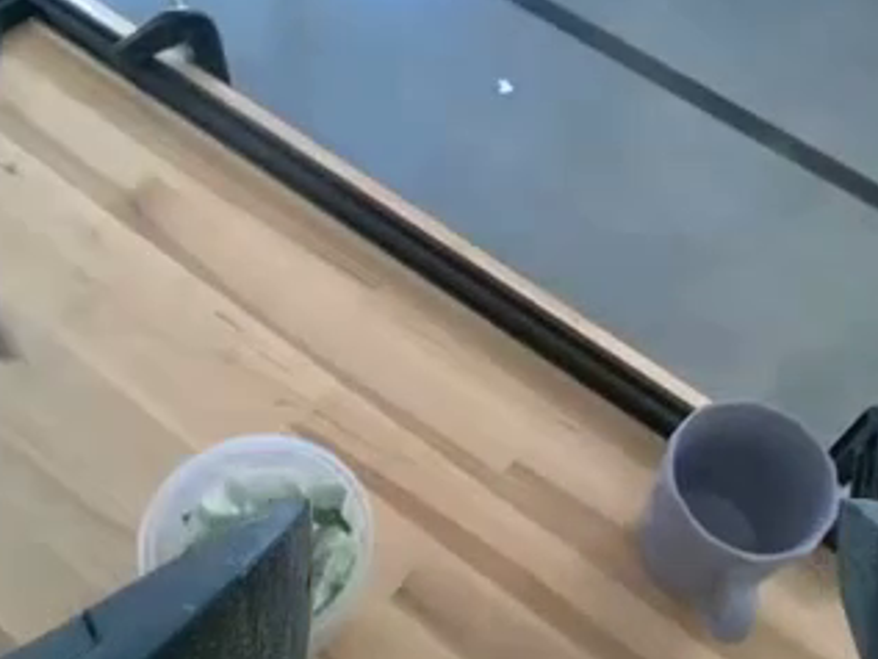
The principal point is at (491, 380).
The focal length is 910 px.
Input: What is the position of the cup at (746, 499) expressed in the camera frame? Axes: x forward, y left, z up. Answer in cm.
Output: (50.0, -13.3, -6.7)
